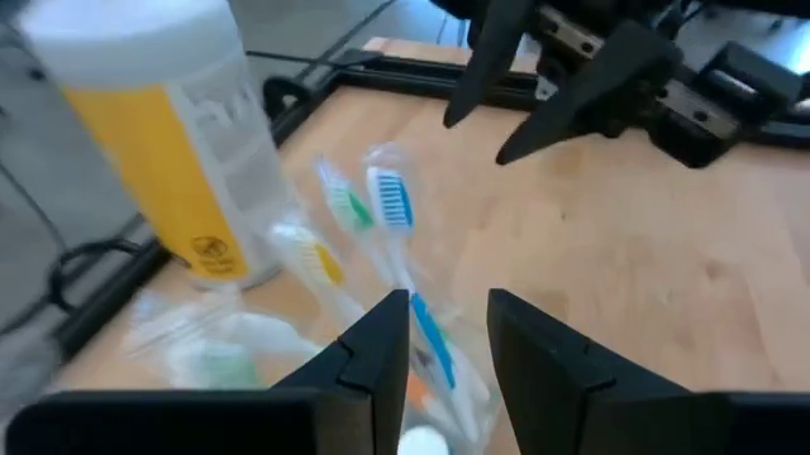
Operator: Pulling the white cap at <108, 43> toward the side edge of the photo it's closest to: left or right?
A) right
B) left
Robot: B
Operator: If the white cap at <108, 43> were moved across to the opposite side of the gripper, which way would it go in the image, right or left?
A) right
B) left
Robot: A
